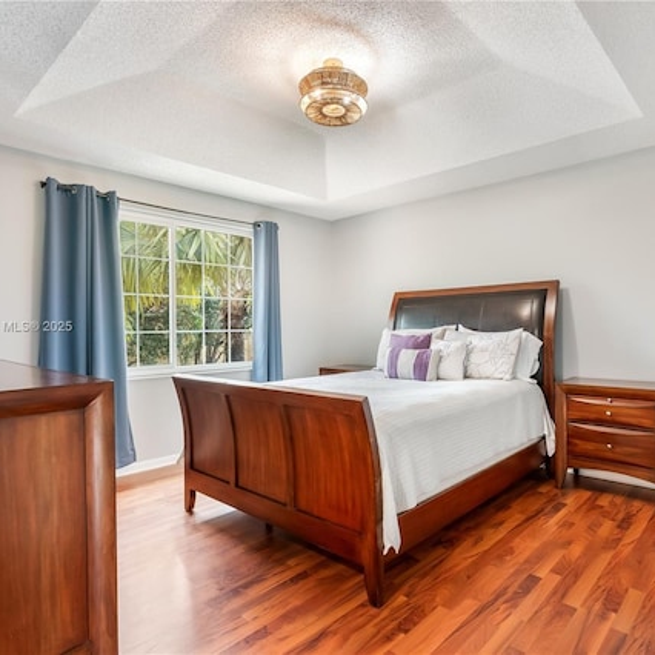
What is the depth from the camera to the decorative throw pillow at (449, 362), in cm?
354.9
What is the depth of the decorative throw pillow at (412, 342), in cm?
380.3
